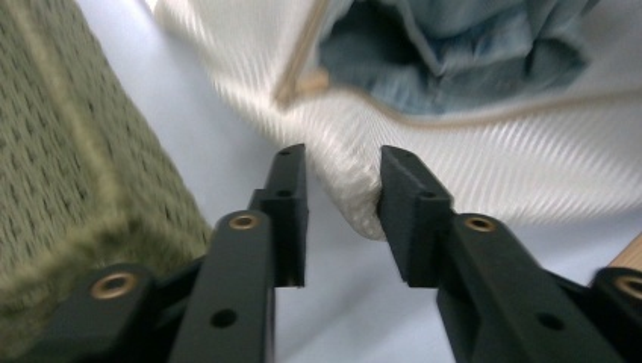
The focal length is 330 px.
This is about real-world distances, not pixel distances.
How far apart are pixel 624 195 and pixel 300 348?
7.57 inches

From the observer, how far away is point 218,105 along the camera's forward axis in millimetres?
234

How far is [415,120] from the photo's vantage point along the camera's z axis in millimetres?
191

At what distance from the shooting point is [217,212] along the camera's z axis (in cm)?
19.5

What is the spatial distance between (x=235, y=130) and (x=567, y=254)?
0.695ft

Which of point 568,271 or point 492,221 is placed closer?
point 492,221

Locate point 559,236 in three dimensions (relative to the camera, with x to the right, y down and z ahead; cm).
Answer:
(13.4, 3.1, 18.4)

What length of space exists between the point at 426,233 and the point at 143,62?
0.262 m

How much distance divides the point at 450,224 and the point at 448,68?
0.154m

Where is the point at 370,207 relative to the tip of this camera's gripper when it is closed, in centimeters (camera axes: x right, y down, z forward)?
(0.7, 0.7, 0.1)

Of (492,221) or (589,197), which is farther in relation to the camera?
(589,197)

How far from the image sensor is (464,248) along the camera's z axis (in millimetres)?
67

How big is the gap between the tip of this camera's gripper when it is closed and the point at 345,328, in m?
0.090

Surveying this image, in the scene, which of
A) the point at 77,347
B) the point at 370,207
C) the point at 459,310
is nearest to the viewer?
the point at 77,347

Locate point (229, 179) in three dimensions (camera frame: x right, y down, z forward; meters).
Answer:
(-0.057, -0.002, 0.205)

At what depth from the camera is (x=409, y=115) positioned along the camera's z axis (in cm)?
19.2

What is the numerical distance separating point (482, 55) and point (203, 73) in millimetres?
193

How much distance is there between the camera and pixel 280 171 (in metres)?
0.096

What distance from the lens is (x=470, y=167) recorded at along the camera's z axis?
0.180m

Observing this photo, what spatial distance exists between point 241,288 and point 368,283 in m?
0.131

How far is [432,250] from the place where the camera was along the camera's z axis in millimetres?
81

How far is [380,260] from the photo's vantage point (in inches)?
7.12

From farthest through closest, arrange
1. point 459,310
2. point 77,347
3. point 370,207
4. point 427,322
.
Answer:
point 427,322, point 370,207, point 459,310, point 77,347

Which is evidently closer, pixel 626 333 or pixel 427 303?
pixel 626 333

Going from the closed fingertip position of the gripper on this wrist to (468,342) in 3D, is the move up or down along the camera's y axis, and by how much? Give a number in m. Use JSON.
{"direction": "down", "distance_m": 0.031}

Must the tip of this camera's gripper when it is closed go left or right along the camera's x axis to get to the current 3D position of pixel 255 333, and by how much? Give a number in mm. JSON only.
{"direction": "left", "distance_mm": 19}

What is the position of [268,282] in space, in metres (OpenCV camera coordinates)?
(-0.010, 0.019, 0.061)
